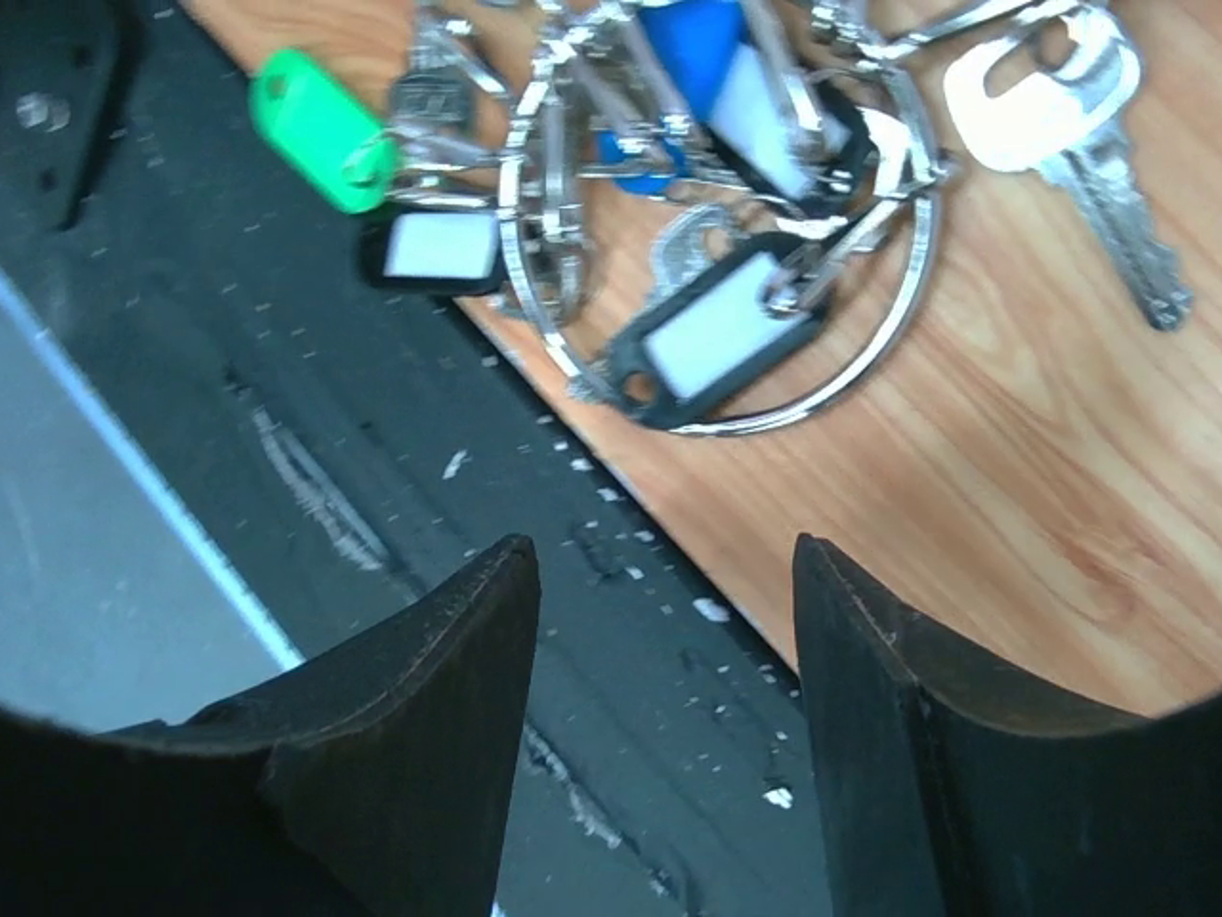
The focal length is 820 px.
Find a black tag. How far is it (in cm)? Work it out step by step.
Pixel: (705, 342)
Edges: (685, 286), (754, 383)
Span in pixels = sqrt((754 - 685)^2 + (383 - 286)^2) = 119 px
Actual span ≈ 2.2 cm
Depth = focal length * actual span / span in pixels = 820 * 2.2 / 119 = 15.2 cm
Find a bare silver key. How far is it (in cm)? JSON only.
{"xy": [1041, 128], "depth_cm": 12.5}
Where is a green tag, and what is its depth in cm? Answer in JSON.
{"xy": [317, 123], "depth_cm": 18.9}
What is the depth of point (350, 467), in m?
0.212
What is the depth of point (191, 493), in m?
0.244
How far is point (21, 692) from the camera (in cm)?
33.1
